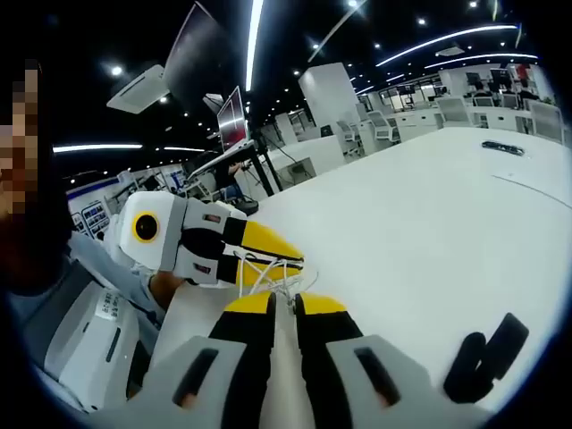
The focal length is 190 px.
**Is pixel (337, 83) further back in the scene than pixel (430, 179)? Reply YES or NO.**
YES

**Estimate the camera's range to pixel (327, 123). Measure in meters. Digits only.**
4.21

**How much is the distance from pixel (401, 244) to pixel (420, 169) (meters)? Digits only.**
0.27

**please estimate depth for pixel (308, 166)
Measure in meters. Digits only.**
2.10

**Who's farther from the camera here, pixel (401, 244) or pixel (420, 169)?**
pixel (420, 169)

